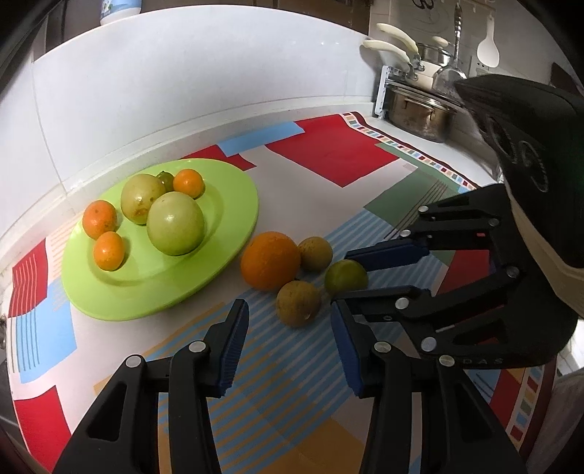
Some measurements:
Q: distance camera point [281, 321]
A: 13.0cm
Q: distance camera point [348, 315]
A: 10.0cm
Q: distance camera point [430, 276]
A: 16.8cm
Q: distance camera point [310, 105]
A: 38.8cm
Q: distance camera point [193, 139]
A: 27.4cm
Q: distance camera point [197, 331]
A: 13.1cm
